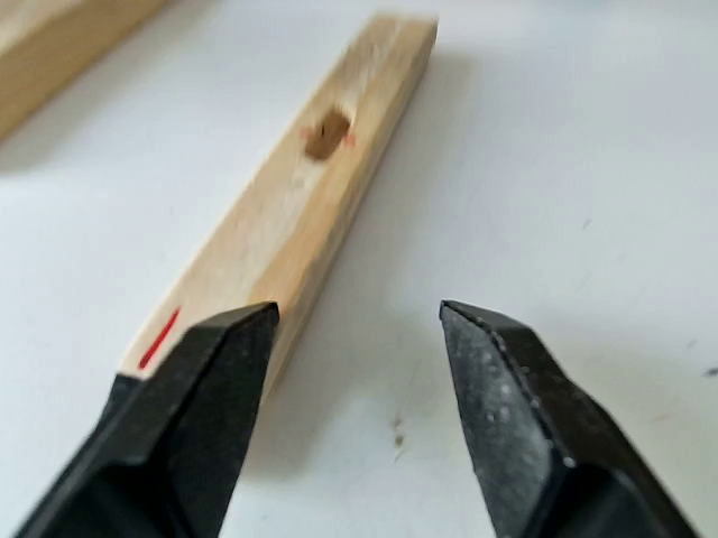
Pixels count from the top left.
> ok so the spot at pixel 215,344 and the spot at pixel 433,260, which one is further away from the camera in this shot
the spot at pixel 433,260
> Depth reading at the spot at pixel 313,178?
13.7 centimetres
> Can you measure the spot at pixel 174,286 to the spot at pixel 433,260?
9.7 centimetres
> Which object lies further away from the lens, the spot at pixel 379,363 or the spot at pixel 269,314?
the spot at pixel 379,363
> Report the point-to-point distance between the spot at pixel 379,363 and the spot at pixel 257,399.
5.0 centimetres
> How far is the spot at pixel 257,399 from me, looking through this camera?
8.4 centimetres
